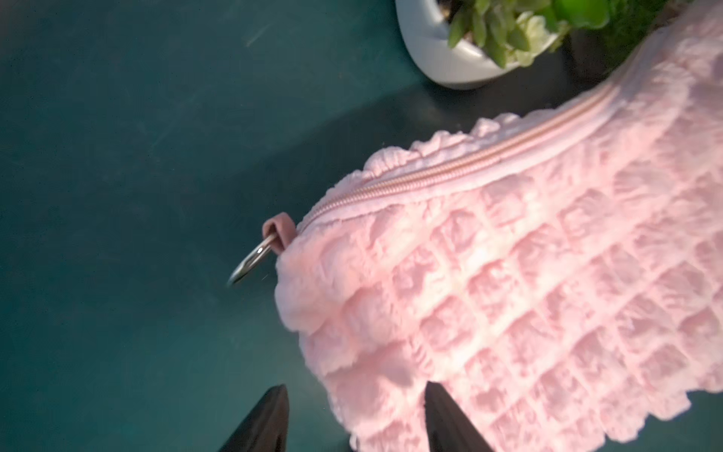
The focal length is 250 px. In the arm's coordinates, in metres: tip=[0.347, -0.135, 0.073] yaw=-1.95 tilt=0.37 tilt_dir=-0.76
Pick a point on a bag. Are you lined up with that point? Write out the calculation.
Bag: pixel (508, 266)
Going straight down, the gripper lands at: (355, 373)
Offset right in the picture ≈ 0.069 m
Offset up in the picture ≈ 0.037 m
Picture right, in the arm's axes = (cos(yaw), sin(yaw)) = (cos(-1.95), sin(-1.95)) = (-0.370, -0.929)
Picture up, in the arm's axes = (-sin(yaw), cos(yaw)) = (0.929, -0.370)
Move = offset right × picture right + offset up × picture up = 0.069 × (-0.370, -0.929) + 0.037 × (0.929, -0.370) = (0.009, -0.078) m
Target = tip + move = (0.347, -0.135) + (0.009, -0.078) = (0.356, -0.213) m
Length of the move = √(0.009² + (-0.078)²) = 0.079 m
Lined up (within 0.02 m)? 0.079 ≥ 0.02, so no
